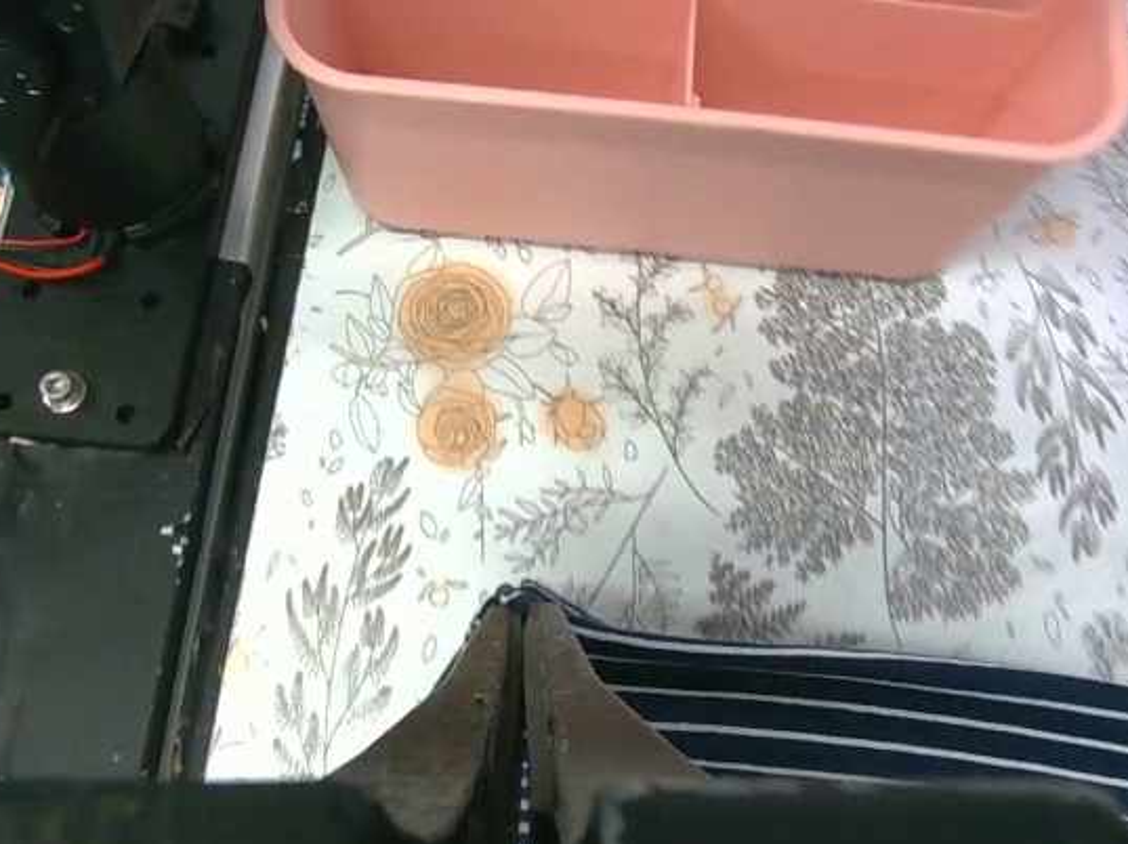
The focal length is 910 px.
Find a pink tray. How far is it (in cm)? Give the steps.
Pixel: (813, 135)
Edge pixels: (332, 138), (1110, 138)
Apparent size = 1110 - 332 = 778 px
True size ≈ 21.4 cm
Distance from the camera = focal length × true size / apparent size = 910 × 21.4 / 778 = 25.0 cm
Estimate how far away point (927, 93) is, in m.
0.303
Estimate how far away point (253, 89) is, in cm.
33.2
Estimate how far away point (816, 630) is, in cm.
28.8
